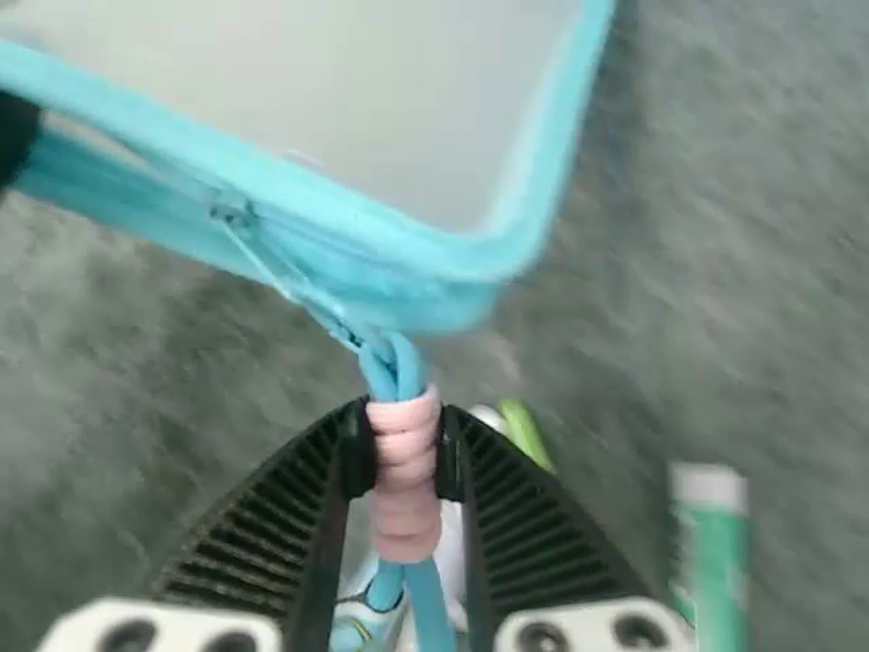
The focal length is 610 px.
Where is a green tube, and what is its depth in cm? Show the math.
Pixel: (709, 549)
Edge pixels: (679, 558), (748, 555)
Apparent size = sqrt((748 - 679)^2 + (558 - 555)^2) = 69 px
Physical size: about 2.4 cm
Depth = focal length * physical size / apparent size = 610 * 2.4 / 69 = 21.2 cm
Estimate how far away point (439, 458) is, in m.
0.126
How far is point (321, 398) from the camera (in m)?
0.213
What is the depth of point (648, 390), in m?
0.217
